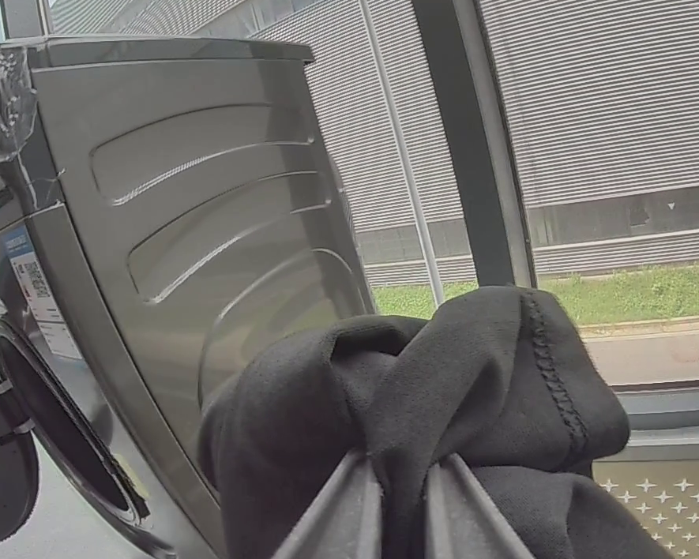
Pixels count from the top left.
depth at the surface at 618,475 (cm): 35.4
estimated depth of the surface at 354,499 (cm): 7.1
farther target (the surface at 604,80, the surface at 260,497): surface at 604,80
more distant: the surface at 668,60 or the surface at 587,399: surface at 668,60
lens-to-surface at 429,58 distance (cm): 54.0
